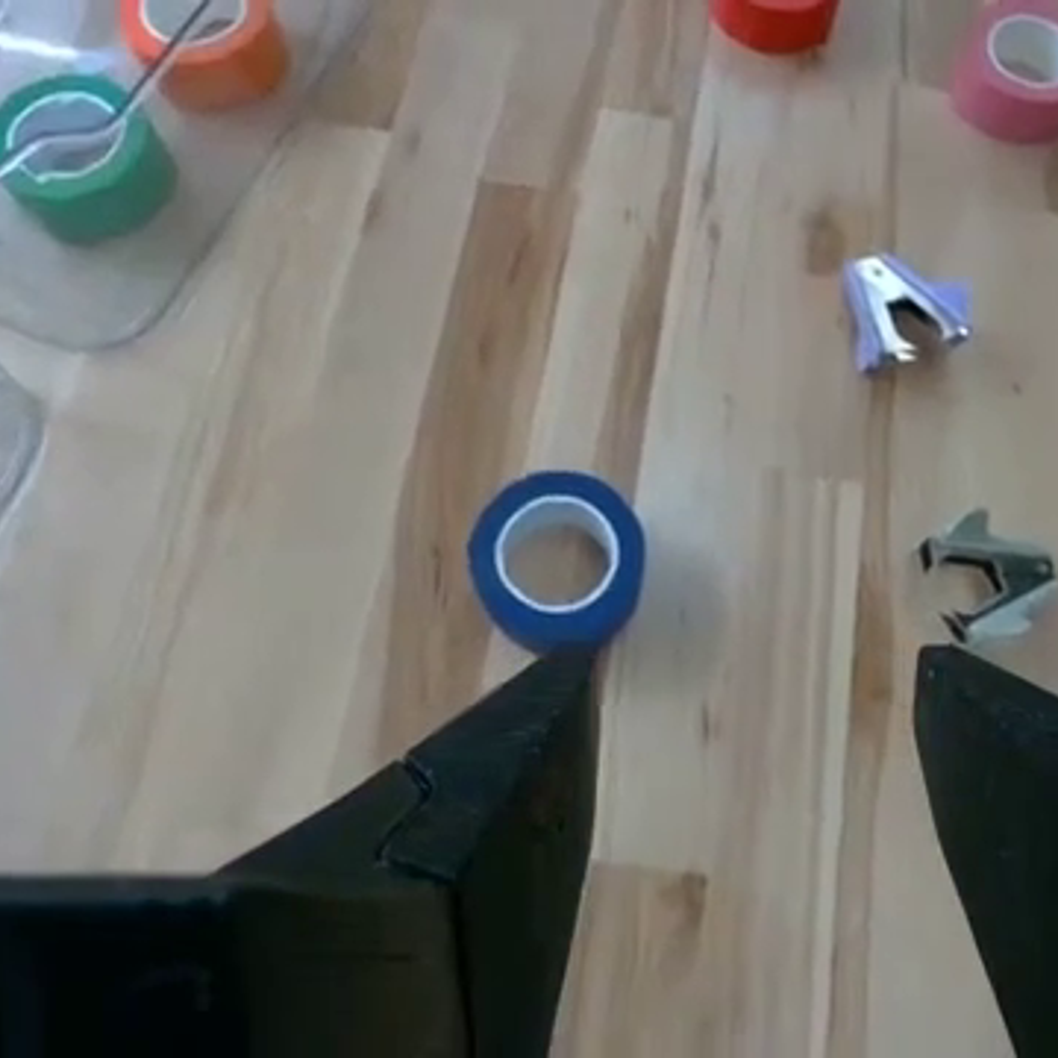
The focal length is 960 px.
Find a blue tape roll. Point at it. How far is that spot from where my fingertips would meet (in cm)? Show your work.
Where the fingertips would meet: pixel (761, 703), depth ≈ 11.0 cm
Blue tape roll: pixel (559, 498), depth ≈ 33.7 cm
Forward = object depth - fingertip depth = 33.7 - 11.0 = 22.7 cm
Right of the fingertips ≈ -5.0 cm
Down from the fingertips ≈ -3.3 cm
Distance = sqrt(forward^2 + right^2 + down^2) = sqrt(22.7^2 + (-5.0)^2 + (-3.3)^2) = 23.5 cm
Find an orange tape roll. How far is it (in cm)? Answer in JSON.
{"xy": [227, 72], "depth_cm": 40.2}
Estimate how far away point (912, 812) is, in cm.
33.1
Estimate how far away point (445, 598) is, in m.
0.347
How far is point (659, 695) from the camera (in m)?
0.339
